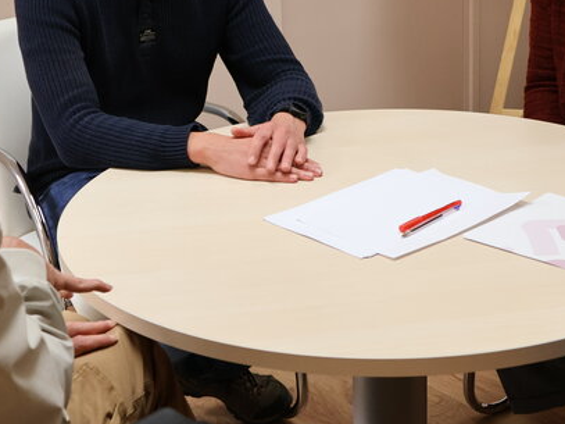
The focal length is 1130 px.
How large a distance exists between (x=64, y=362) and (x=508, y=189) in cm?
87

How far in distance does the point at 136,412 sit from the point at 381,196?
0.56 m

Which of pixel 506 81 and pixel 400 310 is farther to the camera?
pixel 506 81

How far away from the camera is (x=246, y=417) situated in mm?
2584

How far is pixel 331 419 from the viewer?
8.67 feet

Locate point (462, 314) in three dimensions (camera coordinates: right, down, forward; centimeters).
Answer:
(23, 13, 147)

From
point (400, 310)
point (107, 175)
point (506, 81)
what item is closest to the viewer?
point (400, 310)

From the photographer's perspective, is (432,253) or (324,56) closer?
(432,253)

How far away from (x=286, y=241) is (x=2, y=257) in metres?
0.66

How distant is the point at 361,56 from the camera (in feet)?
13.5

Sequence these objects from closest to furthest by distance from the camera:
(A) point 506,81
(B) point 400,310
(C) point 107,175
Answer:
(B) point 400,310, (C) point 107,175, (A) point 506,81

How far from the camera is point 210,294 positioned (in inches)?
61.1

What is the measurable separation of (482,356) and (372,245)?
1.16 feet

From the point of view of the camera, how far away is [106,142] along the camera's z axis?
2163mm

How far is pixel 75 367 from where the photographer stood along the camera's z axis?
59.9 inches

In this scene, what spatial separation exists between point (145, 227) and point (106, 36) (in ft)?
2.40

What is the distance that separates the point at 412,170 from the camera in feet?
6.57

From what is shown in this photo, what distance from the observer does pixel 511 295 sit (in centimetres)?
151

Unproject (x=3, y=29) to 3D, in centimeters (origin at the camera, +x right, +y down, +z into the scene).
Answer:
(-60, -40, 245)

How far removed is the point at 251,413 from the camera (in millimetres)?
2574

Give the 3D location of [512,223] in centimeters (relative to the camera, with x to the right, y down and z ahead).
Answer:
(36, 2, 174)

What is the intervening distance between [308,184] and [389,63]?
2.30 meters
